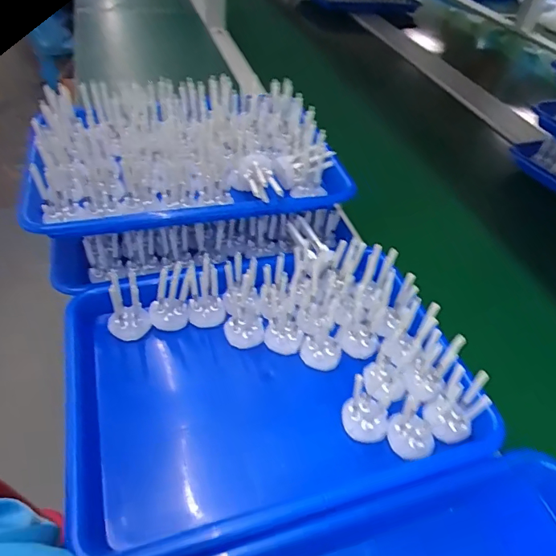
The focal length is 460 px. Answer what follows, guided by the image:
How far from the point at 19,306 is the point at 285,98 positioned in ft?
5.01

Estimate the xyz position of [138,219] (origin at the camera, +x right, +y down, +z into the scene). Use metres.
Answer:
(-0.131, -0.055, 0.428)

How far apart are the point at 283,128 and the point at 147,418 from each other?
1.200 ft

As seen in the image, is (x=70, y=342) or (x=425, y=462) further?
(x=70, y=342)

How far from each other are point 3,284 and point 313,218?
1540 millimetres

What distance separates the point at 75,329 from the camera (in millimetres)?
422

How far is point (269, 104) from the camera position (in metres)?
0.56

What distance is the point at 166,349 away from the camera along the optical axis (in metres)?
0.42

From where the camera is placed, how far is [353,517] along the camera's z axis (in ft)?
1.05

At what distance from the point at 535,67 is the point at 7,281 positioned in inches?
79.40

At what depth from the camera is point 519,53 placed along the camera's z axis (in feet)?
5.00

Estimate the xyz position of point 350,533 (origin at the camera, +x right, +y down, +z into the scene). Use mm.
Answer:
(51, 181, 323)

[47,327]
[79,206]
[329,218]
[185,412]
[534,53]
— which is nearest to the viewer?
[185,412]

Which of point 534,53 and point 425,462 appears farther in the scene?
point 534,53

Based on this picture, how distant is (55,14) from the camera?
1490 millimetres

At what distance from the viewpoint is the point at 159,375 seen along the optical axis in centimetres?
41.7

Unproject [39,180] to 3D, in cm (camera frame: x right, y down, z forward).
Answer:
(-21.3, -8.7, 40.8)

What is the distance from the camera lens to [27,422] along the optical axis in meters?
1.81

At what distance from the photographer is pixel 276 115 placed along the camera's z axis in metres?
0.57

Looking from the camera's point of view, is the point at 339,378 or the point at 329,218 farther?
the point at 329,218

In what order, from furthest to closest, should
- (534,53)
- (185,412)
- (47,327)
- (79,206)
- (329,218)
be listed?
(47,327) → (534,53) → (329,218) → (79,206) → (185,412)

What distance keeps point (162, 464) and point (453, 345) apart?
0.845ft

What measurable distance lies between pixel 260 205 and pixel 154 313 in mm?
146
